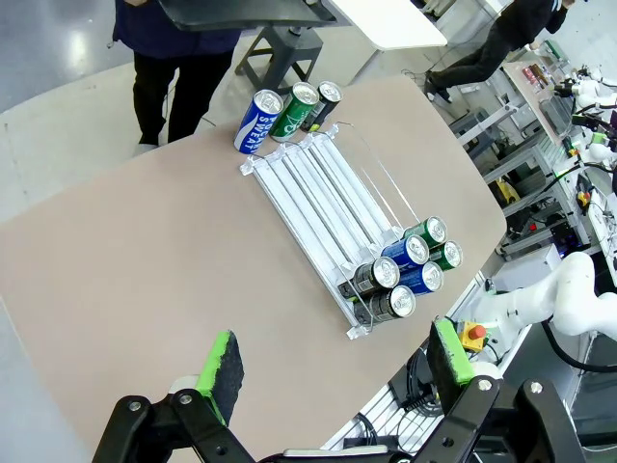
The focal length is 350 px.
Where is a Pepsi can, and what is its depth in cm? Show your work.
Position in the image: (425, 279)
Edge pixels: (416, 267), (427, 292)
Apparent size = √((427 − 416)² + (292 − 267)²) = 27 px
Real size ≈ 4.6 cm
Depth = focal length × real size / apparent size = 350 × 4.6 / 27 = 59.6 cm
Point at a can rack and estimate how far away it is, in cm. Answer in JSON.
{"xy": [331, 212], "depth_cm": 68.3}
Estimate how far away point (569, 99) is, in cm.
181.1
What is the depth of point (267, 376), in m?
0.532
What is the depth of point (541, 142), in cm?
185.7
